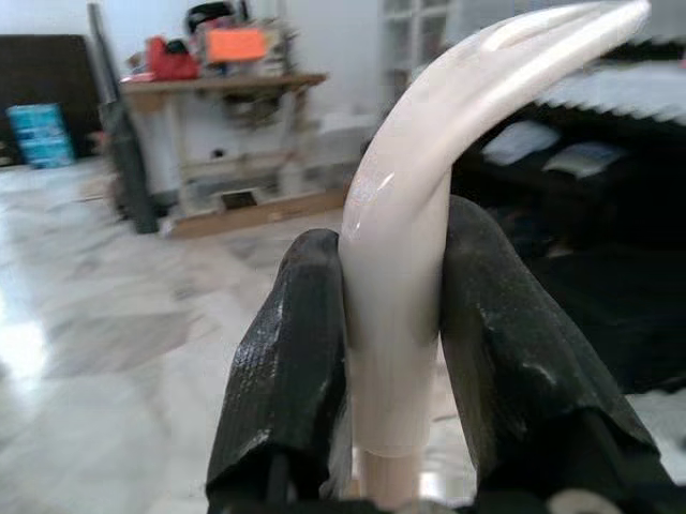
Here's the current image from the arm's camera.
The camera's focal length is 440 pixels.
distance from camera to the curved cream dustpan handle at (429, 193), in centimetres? 7.0 centimetres.
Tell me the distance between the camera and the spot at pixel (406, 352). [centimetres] 8.5 centimetres.
